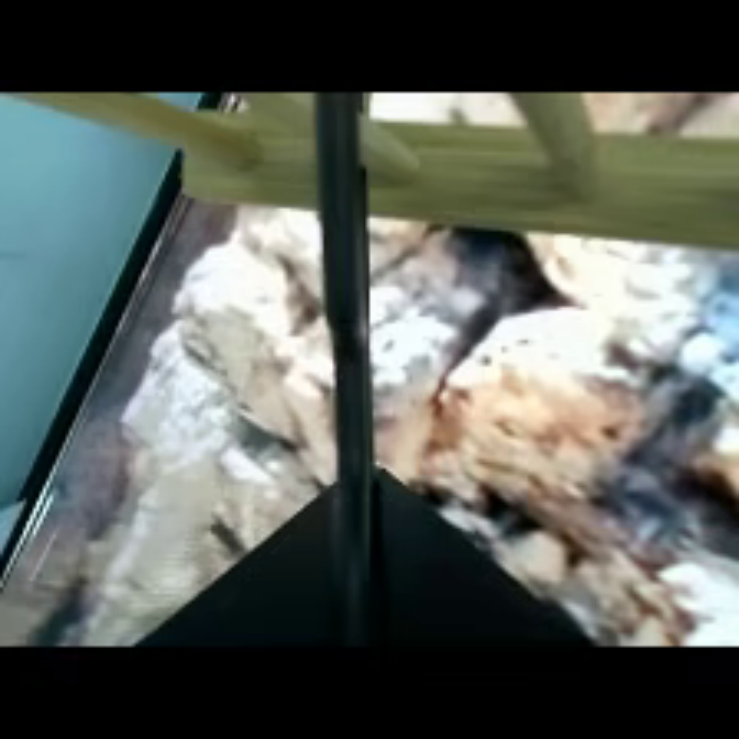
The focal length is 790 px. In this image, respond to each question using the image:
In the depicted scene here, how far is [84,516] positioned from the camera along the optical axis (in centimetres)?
23.8

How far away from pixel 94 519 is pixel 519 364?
0.135m

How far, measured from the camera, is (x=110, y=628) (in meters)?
0.234

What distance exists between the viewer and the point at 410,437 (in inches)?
7.61

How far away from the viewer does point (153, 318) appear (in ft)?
0.737

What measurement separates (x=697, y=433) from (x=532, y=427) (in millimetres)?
35

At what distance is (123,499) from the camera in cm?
23.1

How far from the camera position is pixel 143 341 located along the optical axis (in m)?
0.226

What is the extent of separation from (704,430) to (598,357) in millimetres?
27

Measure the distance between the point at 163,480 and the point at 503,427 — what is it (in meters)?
0.099

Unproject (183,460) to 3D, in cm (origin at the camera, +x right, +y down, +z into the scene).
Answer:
(-4.5, 2.2, 22.2)

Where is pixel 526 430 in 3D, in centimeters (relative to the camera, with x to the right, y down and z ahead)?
(4.2, 1.1, 18.3)

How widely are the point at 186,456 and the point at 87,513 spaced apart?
0.040 meters

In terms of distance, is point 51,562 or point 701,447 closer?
point 701,447

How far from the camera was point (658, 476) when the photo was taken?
172mm

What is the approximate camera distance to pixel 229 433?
8.48 inches

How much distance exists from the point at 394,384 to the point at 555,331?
0.040 m

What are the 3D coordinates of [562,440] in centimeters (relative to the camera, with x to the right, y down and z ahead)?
(4.9, 1.3, 18.0)

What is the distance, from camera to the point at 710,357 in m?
0.168
